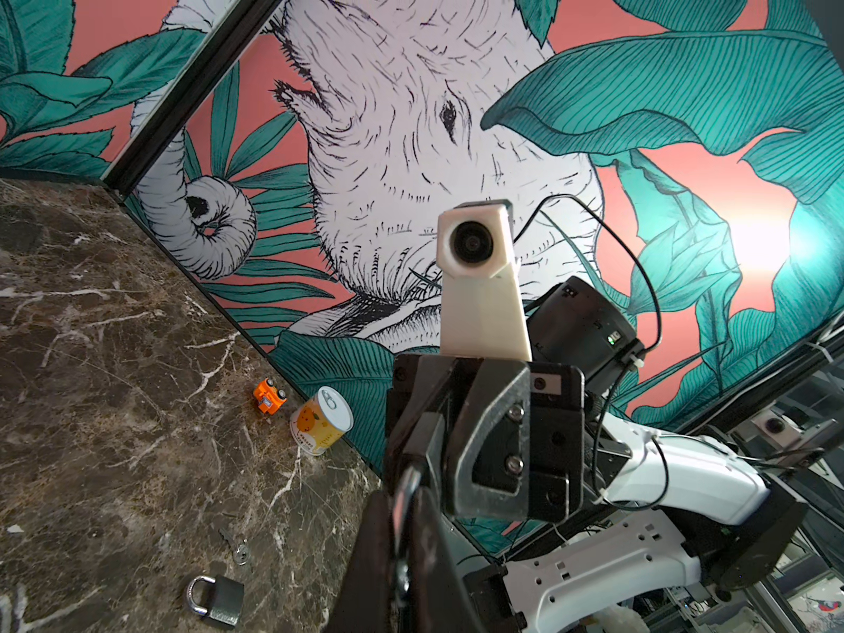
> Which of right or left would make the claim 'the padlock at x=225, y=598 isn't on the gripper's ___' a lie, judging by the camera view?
left
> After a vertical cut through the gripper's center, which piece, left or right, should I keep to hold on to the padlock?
left
